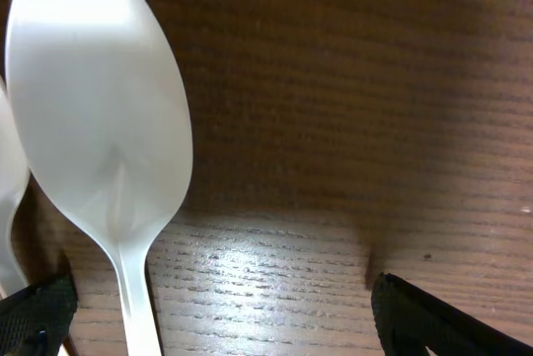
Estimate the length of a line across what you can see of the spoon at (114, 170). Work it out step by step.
True size ≈ 3.7 cm
Edge pixels: (41, 187), (191, 153)
Size in pixels = √((191 − 41)² + (187 − 153)²) = 154 px
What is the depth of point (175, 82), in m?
0.07
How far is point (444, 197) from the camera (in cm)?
9.1
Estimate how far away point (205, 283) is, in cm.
9.8
